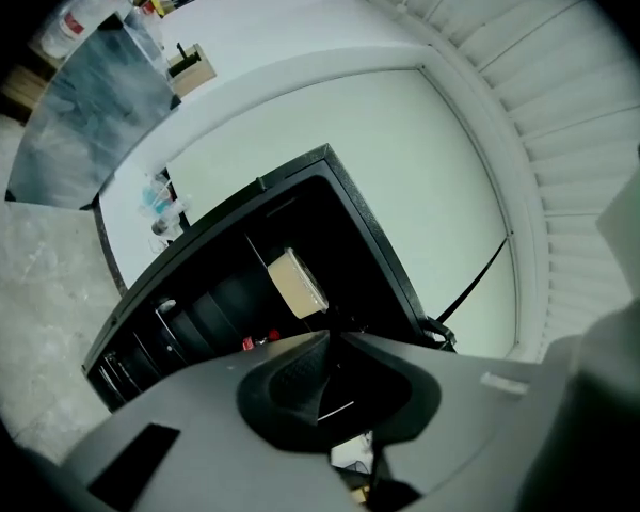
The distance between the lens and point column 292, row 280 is 0.22 m.
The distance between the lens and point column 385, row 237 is 0.22 m.
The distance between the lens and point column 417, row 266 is 0.84 m.
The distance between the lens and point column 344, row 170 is 0.21 m.
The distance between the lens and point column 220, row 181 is 0.68 m.
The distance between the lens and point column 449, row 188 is 0.84 m.
